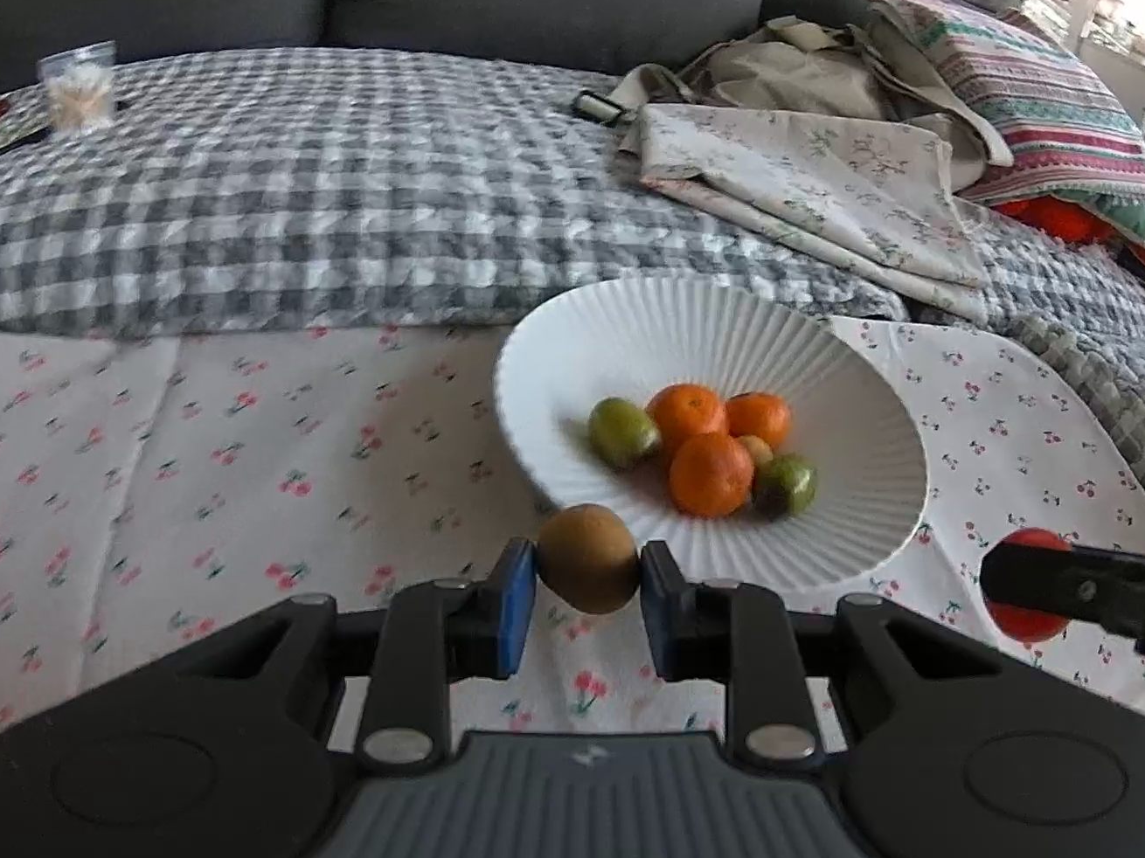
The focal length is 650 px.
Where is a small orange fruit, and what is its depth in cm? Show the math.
Pixel: (711, 470)
Endpoints: (668, 475), (753, 475)
Size in pixels = 753 − 668 = 85 px
Real size ≈ 3.7 cm
Depth = focal length × real size / size in pixels = 650 × 3.7 / 85 = 28.3 cm
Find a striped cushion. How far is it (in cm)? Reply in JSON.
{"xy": [1070, 134], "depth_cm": 52.0}
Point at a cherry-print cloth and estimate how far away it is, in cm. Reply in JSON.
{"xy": [99, 506], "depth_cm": 23.5}
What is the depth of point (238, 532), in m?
0.25
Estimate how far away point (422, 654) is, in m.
0.08
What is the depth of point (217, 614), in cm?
21.5
